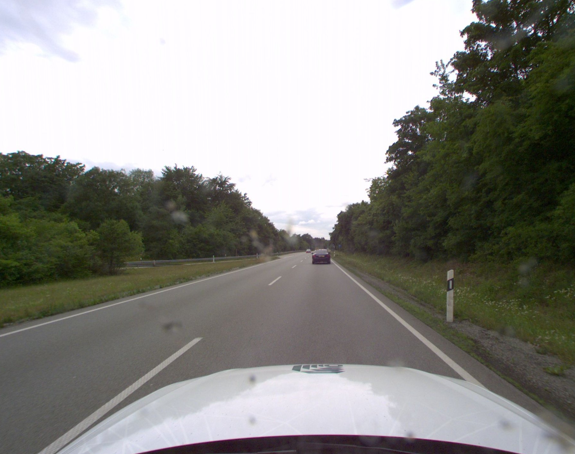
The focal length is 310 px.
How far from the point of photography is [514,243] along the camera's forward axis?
10.7 m

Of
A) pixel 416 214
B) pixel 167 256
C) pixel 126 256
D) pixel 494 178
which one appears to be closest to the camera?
pixel 494 178

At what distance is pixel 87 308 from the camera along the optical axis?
894 centimetres

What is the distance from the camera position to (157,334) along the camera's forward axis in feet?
19.3

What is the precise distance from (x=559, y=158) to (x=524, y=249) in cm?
508

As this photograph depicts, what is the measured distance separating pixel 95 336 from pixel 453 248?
16234mm

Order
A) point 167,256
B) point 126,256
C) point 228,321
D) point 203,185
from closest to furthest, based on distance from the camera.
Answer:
1. point 228,321
2. point 126,256
3. point 167,256
4. point 203,185

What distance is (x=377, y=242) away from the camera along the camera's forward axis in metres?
33.8

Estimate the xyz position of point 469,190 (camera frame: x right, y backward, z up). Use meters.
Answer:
(8.06, -13.12, 1.60)

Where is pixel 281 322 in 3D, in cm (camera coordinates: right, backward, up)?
(-9, -647, -200)

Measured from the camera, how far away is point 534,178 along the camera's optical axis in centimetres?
1037

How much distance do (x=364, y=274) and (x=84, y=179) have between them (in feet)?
171

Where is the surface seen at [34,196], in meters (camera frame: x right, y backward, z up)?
(-40.73, -54.53, 4.63)

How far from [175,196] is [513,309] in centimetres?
6953

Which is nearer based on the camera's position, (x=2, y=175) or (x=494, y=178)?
(x=494, y=178)

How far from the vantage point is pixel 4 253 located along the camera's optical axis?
20.2m

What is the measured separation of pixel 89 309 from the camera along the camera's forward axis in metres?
8.71

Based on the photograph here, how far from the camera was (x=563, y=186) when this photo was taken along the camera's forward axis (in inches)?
348

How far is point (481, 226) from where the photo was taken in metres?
12.7

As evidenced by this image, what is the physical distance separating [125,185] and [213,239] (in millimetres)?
17227

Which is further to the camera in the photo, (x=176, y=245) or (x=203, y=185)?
(x=203, y=185)

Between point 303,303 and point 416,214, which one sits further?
point 416,214

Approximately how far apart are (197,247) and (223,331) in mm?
53347
